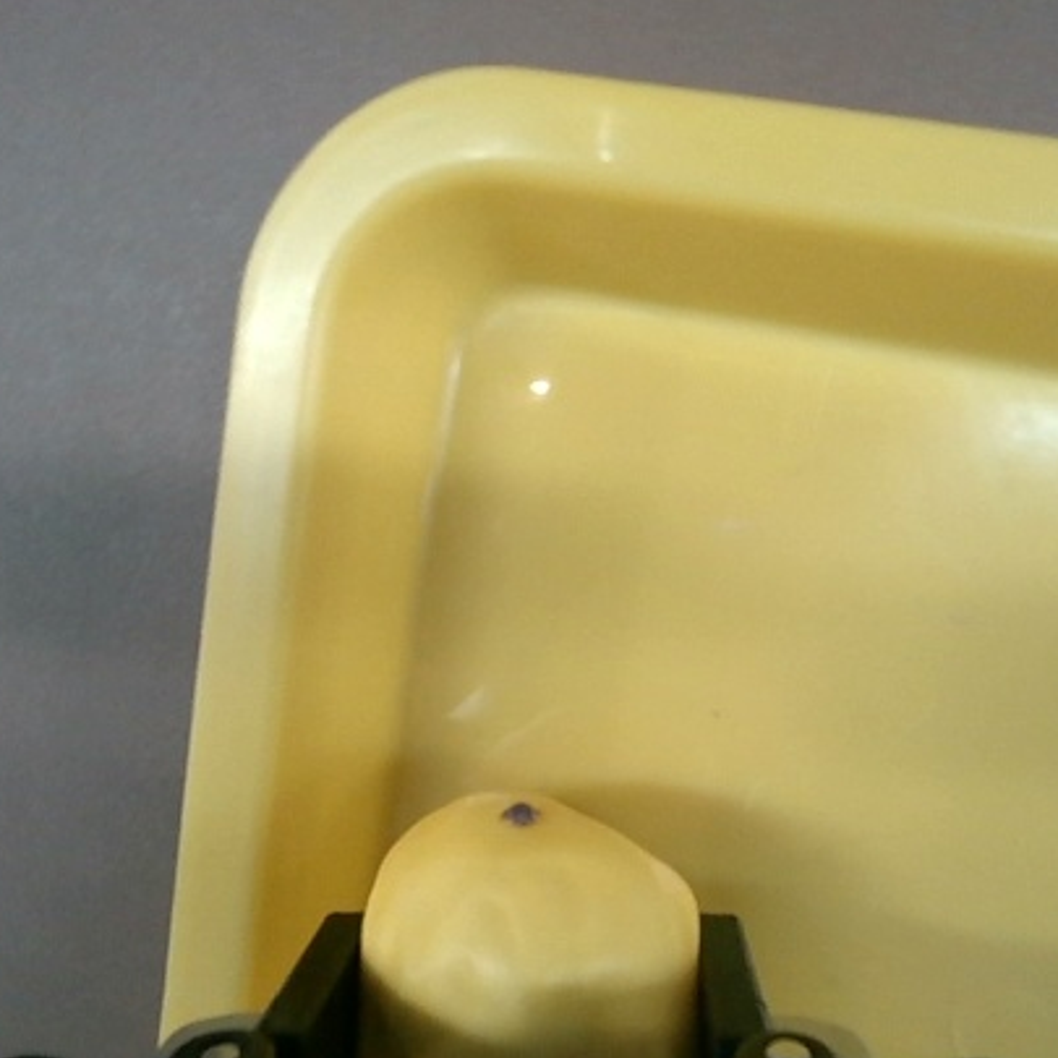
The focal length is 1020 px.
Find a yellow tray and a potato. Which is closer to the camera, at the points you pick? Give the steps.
Yellow tray: pixel (301, 333), depth ≈ 16.2 cm
Potato: pixel (526, 999), depth ≈ 12.3 cm
Compare the depths: 12.3 < 16.2
Answer: potato
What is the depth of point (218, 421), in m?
0.185
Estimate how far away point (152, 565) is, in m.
0.191
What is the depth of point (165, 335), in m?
0.184
